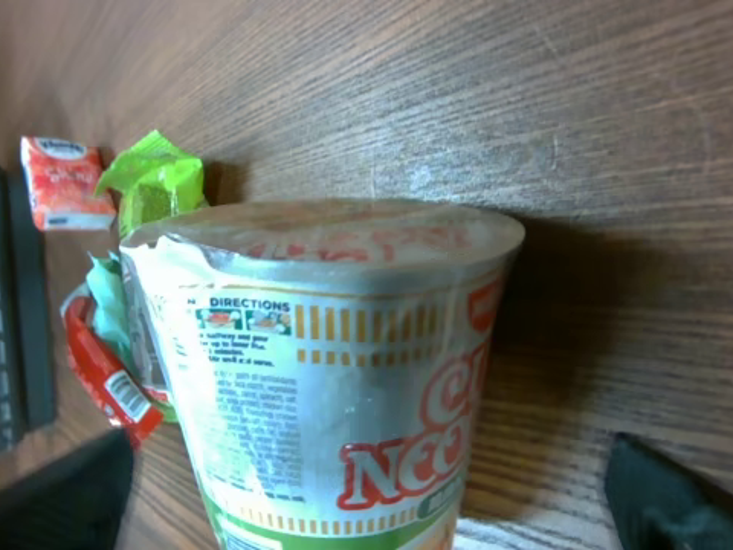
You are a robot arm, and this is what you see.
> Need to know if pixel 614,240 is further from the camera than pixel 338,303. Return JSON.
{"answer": true}
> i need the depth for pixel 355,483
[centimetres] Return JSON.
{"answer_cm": 10.1}
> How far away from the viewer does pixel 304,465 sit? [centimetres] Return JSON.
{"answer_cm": 10.2}
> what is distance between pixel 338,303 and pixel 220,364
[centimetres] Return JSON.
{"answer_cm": 2.9}
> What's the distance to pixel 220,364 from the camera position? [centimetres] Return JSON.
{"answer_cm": 10.2}
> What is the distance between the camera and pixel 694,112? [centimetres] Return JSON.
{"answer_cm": 11.0}
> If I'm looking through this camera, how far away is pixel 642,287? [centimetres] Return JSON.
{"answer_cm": 12.0}
